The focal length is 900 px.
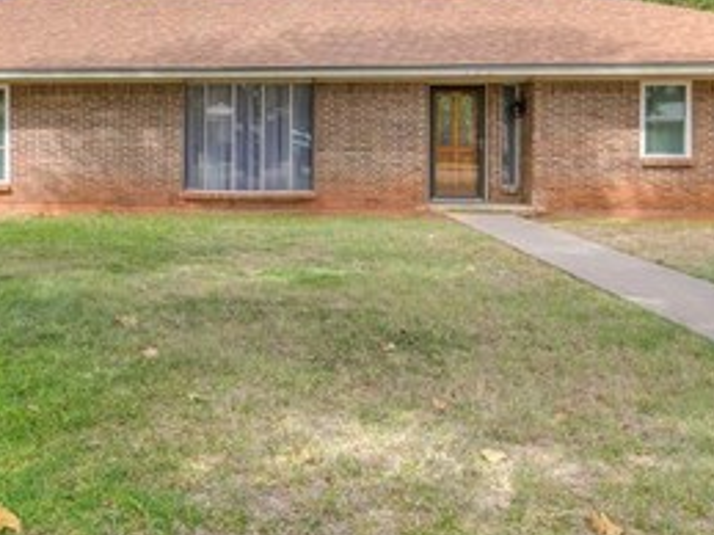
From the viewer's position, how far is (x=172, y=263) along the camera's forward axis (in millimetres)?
9369

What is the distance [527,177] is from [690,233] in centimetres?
298

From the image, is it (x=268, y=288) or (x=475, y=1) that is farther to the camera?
(x=475, y=1)

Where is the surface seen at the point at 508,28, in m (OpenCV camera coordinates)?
(2.53, -4.15, 16.10)

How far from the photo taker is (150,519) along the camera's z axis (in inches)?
133

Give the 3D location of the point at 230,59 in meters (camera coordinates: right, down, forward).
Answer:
(-2.05, -3.38, 14.29)

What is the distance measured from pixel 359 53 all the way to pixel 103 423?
1125 cm

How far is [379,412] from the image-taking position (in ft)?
16.0

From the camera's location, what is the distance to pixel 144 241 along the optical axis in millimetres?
10946

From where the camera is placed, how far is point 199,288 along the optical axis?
7.99m

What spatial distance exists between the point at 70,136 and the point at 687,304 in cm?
995

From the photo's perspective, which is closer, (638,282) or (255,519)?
(255,519)

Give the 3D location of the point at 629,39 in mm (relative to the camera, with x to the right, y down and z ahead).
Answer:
(4267, -3727, 15481)

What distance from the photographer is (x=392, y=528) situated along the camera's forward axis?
3555mm

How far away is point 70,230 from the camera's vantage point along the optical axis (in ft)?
38.7

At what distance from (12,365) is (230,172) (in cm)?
1003

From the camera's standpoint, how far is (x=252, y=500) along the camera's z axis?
144 inches

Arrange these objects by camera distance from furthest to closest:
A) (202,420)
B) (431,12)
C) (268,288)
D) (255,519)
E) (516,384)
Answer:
(431,12) → (268,288) → (516,384) → (202,420) → (255,519)

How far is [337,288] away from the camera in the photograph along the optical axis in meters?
8.27

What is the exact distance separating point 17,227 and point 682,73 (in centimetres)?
1005

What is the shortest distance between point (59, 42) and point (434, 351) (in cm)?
1150

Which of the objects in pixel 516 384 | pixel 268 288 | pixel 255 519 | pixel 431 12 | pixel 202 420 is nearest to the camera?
pixel 255 519

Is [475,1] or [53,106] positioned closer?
[53,106]
